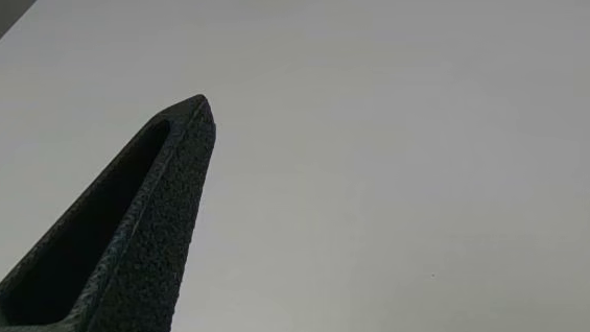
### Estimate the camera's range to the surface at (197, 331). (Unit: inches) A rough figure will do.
11 inches

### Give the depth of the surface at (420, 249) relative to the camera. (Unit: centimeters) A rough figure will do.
27 centimeters

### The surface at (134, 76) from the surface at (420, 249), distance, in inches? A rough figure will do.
8 inches

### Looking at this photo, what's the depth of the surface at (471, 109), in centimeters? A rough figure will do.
33 centimeters

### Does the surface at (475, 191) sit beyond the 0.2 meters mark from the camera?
Yes

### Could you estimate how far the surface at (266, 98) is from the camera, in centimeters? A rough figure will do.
37 centimeters

